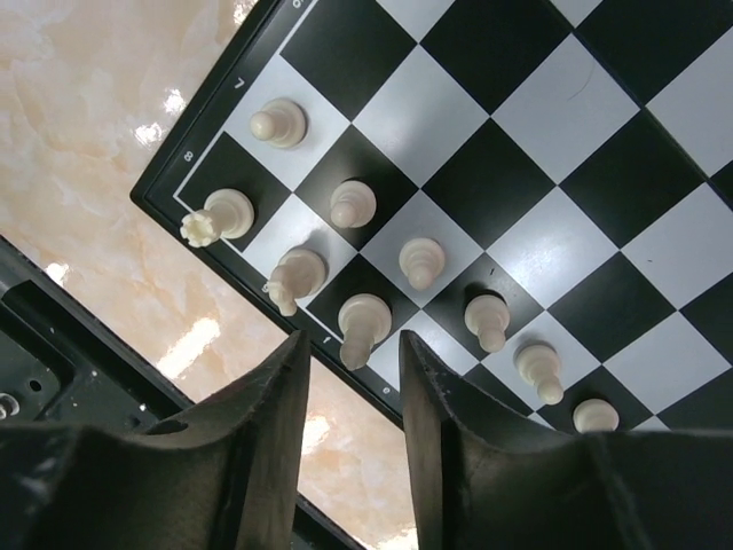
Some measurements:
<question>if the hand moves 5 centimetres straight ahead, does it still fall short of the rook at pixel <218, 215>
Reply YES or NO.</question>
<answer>NO</answer>
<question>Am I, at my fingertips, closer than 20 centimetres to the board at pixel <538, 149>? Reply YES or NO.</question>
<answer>YES</answer>
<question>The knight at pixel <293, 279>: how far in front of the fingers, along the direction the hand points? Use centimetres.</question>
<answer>~1.5 centimetres</answer>
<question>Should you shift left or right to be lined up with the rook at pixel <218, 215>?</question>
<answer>Left</answer>
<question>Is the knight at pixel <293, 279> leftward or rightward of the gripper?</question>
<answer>Left</answer>
